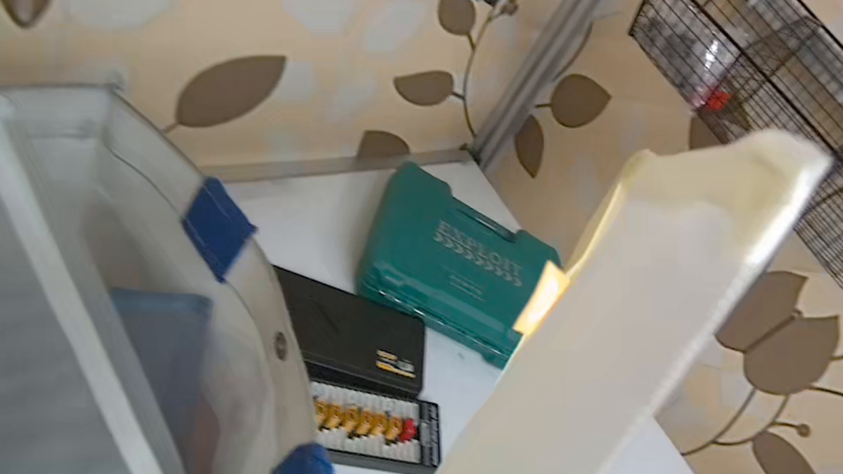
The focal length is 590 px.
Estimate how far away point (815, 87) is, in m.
0.623
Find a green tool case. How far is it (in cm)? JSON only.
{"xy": [447, 267], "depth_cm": 64.3}
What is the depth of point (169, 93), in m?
0.528
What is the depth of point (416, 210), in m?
0.666
